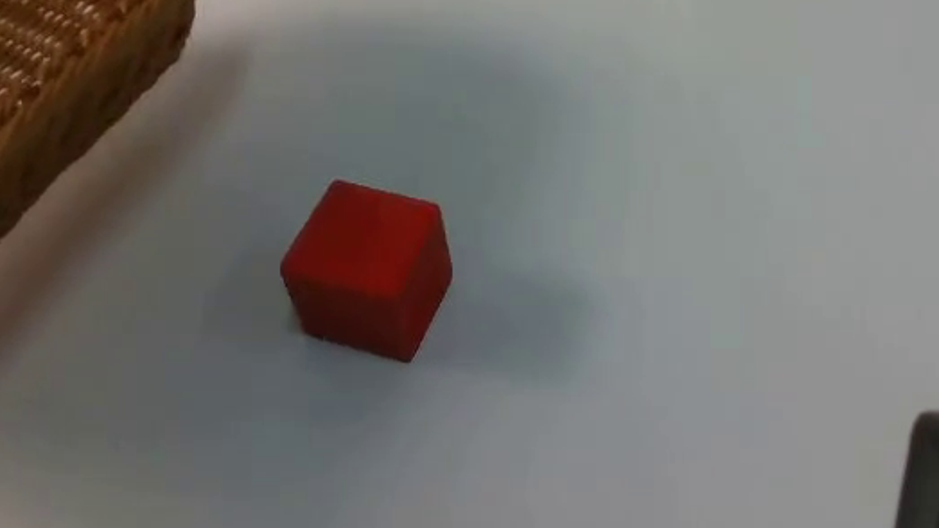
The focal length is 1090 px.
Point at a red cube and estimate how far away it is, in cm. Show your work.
Position in the image: (365, 270)
Edge pixels: (290, 247), (446, 290)
Apparent span = √((446 − 290)² + (290 − 247)²) = 162 px
Physical span ≈ 6.9 cm
Depth = focal length × physical span ÷ apparent span = 1090 × 6.9 ÷ 162 = 46.4 cm
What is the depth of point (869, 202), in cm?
49.8
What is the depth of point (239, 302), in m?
0.48
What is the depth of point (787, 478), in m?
0.41
